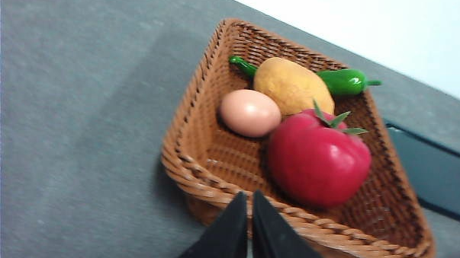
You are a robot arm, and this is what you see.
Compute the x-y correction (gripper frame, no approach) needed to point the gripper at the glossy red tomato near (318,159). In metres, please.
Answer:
0.05 to the right, 0.05 down
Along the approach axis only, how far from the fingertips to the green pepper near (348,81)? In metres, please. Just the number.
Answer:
0.29
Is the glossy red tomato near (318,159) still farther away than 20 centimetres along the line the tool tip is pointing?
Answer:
No
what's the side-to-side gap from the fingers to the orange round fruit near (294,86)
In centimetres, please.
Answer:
4 to the right
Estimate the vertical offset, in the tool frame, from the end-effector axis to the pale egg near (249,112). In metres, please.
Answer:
0.03 down
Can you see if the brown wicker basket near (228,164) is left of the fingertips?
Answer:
Yes
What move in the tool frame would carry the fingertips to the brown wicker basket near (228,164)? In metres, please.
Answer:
0.02 to the left, 0.07 down, 0.16 forward
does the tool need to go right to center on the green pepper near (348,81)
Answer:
Yes
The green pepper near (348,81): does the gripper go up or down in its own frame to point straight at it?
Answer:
down
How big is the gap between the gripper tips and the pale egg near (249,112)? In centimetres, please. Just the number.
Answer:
19
